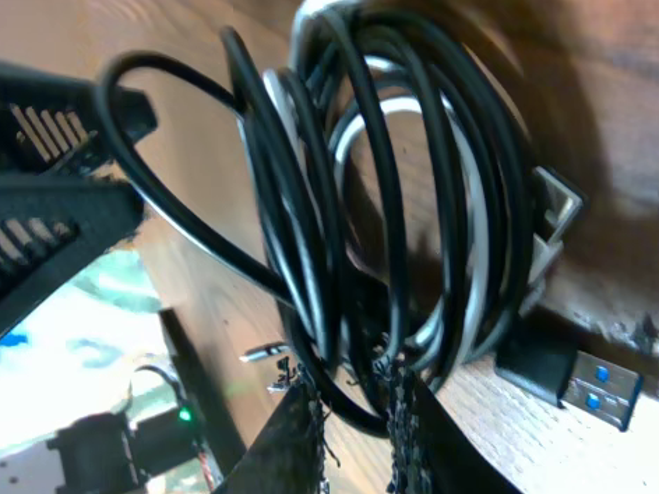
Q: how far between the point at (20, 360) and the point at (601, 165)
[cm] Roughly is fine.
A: 121 cm
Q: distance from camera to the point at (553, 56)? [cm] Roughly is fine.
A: 9 cm
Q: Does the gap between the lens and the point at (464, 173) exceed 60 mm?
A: yes
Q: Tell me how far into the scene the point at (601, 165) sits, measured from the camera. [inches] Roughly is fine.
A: 3 in
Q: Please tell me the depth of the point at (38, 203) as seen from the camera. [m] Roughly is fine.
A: 0.12 m
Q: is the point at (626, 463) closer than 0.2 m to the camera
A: yes
